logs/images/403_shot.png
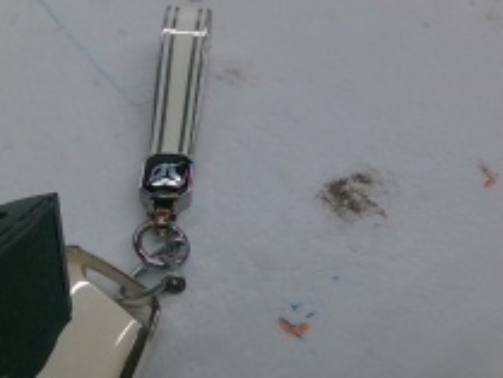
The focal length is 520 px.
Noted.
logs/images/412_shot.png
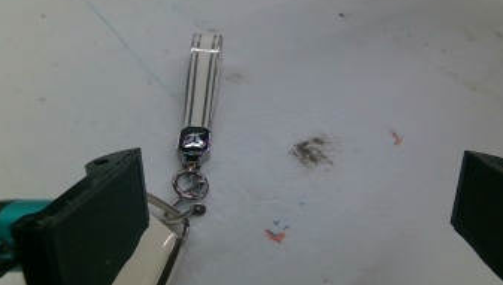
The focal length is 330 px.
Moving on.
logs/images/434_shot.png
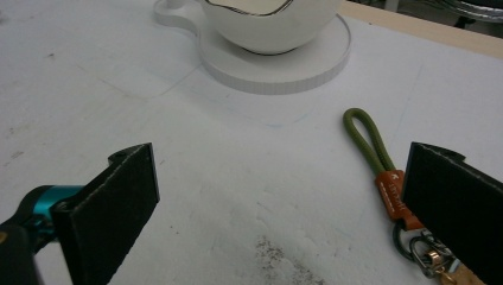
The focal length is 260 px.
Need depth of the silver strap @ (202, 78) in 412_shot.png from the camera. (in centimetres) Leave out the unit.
18.7

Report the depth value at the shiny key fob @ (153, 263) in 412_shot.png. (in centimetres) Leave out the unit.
12.4

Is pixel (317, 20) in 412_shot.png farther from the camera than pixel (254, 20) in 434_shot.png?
yes

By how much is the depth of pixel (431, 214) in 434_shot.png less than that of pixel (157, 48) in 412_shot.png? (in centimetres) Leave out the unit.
14.6

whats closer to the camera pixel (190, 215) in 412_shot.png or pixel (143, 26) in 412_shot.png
pixel (190, 215) in 412_shot.png

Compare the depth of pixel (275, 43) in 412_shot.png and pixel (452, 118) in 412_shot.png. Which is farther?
pixel (275, 43) in 412_shot.png

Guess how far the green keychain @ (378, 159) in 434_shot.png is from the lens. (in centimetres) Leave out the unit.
19.5

